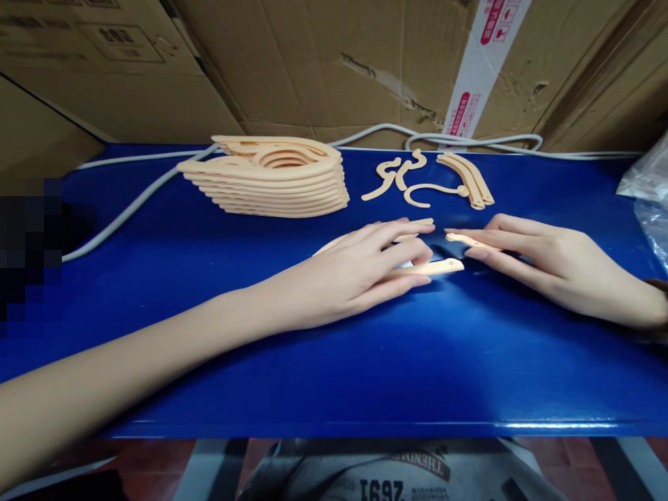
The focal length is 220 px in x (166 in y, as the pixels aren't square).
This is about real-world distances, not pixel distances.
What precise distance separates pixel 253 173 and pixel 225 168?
0.082 ft

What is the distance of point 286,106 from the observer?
1.021 feet

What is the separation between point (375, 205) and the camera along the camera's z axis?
0.258m

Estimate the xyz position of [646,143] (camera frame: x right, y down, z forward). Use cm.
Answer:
(43.6, -20.1, 22.1)

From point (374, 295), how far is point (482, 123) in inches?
13.40

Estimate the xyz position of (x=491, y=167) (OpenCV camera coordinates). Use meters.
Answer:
(0.266, -0.189, 0.330)

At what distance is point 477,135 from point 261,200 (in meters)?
0.315

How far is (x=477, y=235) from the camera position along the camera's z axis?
6.40 inches

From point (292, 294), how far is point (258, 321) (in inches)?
1.12

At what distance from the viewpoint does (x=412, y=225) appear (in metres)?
0.177

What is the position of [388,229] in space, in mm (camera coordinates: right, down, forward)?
(43, -22, 173)

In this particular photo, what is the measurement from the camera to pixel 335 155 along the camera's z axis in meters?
0.198

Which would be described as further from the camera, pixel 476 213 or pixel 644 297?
pixel 476 213

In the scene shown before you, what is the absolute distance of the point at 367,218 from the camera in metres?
0.254

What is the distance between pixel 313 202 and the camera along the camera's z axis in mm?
235

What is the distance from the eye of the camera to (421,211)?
242mm

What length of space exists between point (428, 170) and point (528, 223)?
0.179 metres

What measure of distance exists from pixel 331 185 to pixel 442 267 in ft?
0.465

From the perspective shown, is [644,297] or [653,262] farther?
[653,262]

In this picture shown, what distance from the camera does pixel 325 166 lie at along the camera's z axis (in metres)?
0.195
